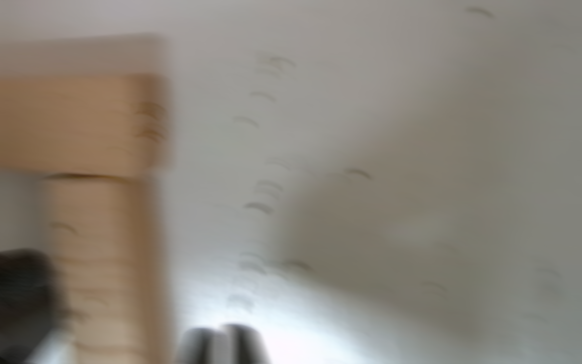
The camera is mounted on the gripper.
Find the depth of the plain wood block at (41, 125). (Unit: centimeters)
The plain wood block at (41, 125) sits 11.1 cm from the camera.
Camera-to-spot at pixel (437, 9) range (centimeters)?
The spot at pixel (437, 9) appears at a camera distance of 10.3 cm.
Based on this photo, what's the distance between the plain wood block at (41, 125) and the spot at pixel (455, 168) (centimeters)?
The straight-line distance between the plain wood block at (41, 125) and the spot at pixel (455, 168) is 10.7 cm.
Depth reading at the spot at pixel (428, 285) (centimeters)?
Looking through the camera, the spot at pixel (428, 285) is about 11.9 cm away.
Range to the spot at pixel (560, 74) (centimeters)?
In this image, the depth of the spot at pixel (560, 74) is roughly 10.3 cm.
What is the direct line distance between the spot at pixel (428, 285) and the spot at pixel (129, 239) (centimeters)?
Measured point to point, the spot at pixel (428, 285) and the spot at pixel (129, 239) are 7.7 cm apart.
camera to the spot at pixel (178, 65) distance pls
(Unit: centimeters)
Seen from the camera, the spot at pixel (178, 65) lies at a depth of 11.6 cm.
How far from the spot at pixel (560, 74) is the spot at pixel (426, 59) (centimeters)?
The segment joining the spot at pixel (426, 59) and the spot at pixel (560, 74) has a length of 2.6 cm.
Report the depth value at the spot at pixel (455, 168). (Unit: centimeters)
The camera's distance to the spot at pixel (455, 168) comes out to 11.1 cm.
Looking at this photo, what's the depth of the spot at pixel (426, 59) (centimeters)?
The spot at pixel (426, 59) is at a depth of 10.6 cm.
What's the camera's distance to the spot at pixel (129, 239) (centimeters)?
From the viewpoint of this photo, the spot at pixel (129, 239) is 11.6 cm away.
